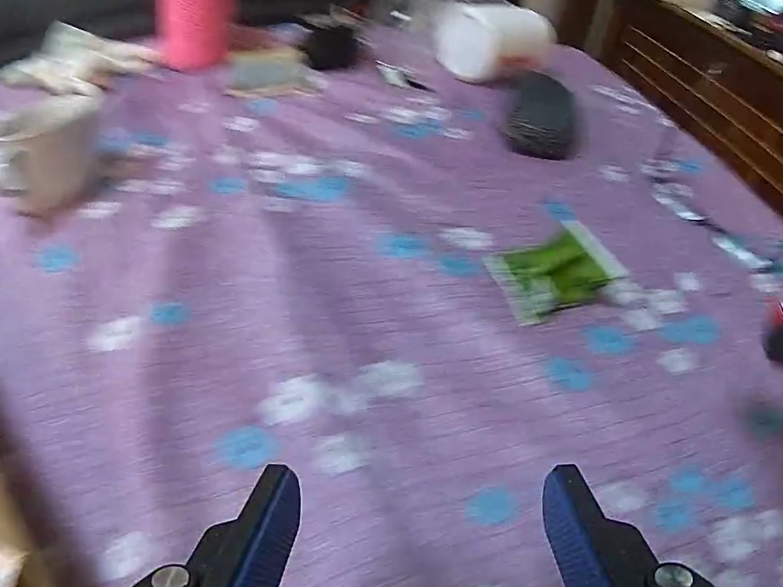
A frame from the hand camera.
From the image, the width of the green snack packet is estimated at 1.6 inches.
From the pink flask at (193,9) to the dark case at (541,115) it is 14.7 inches.
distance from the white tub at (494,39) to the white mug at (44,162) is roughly 16.7 inches
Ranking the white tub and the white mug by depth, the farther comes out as the white tub.
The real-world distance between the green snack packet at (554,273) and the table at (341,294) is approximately 4.7 inches.
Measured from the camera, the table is 11.1 inches away.
